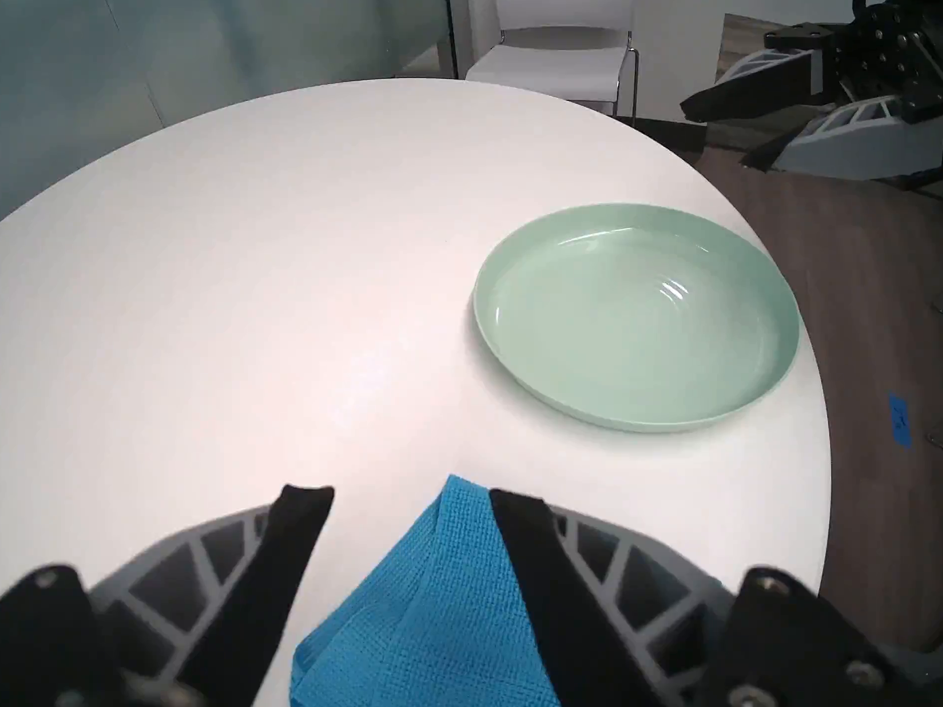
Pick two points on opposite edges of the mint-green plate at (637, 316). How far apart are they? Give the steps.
True span ~ 18.6 cm
Edge pixels: (476, 282), (795, 352)
Span in pixels = sqrt((795 - 476)**2 + (352 - 282)**2) = 327 px
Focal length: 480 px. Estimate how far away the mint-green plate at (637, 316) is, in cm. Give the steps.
Depth = focal length * true span / span in pixels = 480 * 18.6 / 327 = 27.3 cm
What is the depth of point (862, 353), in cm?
107.8
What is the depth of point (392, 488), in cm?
24.1
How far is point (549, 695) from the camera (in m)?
0.15
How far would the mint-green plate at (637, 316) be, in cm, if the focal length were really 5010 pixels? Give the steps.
Depth = focal length * true span / span in pixels = 5010 * 18.6 / 327 = 285.0 cm
